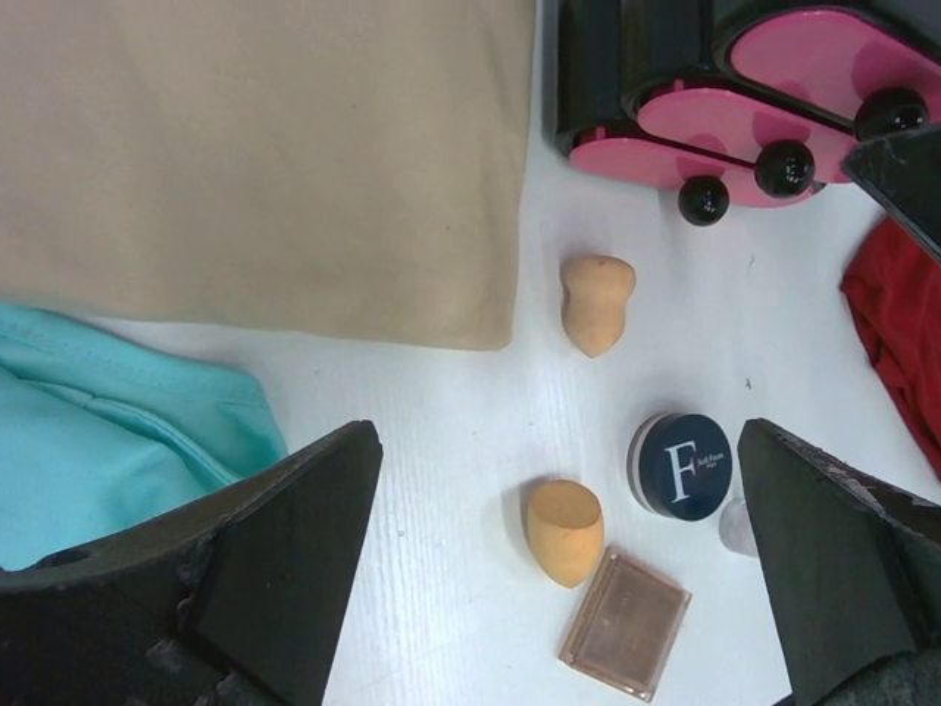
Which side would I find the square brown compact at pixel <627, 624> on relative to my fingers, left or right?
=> right
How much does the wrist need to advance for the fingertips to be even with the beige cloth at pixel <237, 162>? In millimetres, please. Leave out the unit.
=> 144
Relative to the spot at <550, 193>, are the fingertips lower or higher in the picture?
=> lower
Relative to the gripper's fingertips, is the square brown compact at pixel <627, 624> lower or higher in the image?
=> lower
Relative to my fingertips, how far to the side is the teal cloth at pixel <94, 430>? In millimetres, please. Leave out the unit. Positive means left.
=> 169
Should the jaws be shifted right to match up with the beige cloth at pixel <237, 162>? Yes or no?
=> no
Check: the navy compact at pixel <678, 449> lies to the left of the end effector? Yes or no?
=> no
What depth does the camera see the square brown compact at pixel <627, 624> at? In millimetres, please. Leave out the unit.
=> 364
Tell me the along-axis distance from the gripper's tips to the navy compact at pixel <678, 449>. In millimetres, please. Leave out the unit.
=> 112
